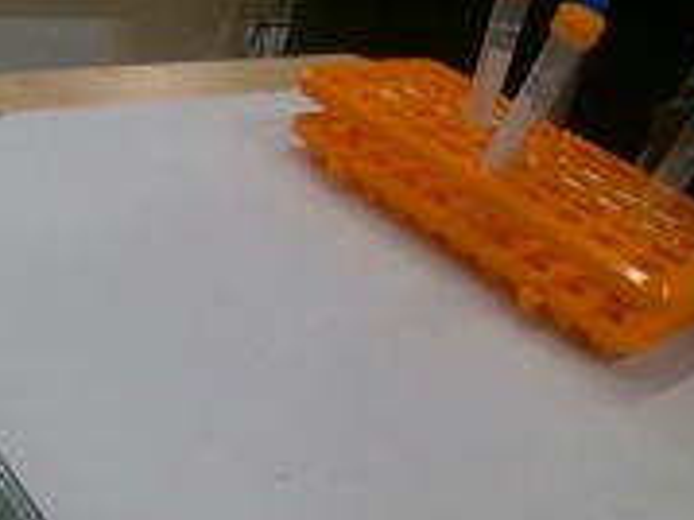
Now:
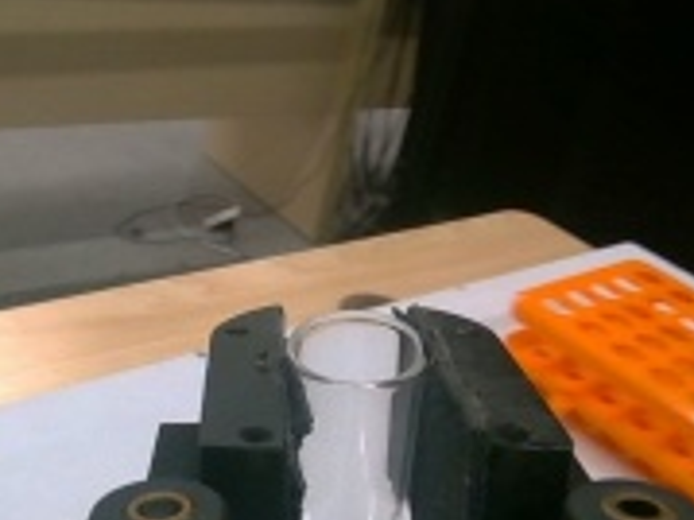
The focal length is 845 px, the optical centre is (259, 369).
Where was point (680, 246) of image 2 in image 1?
hidden
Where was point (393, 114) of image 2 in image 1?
[283, 30]
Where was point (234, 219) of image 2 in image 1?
hidden
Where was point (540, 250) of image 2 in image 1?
hidden
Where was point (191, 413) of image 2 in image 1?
out of view
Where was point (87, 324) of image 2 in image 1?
out of view
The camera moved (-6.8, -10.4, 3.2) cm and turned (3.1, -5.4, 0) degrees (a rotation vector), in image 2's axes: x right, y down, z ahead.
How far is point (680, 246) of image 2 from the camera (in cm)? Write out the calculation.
Match in image 1: hidden, so can't triangulate
Depth: about 123.4 cm
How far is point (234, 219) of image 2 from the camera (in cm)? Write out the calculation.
Match in image 1: hidden, so can't triangulate
Depth: about 208.2 cm
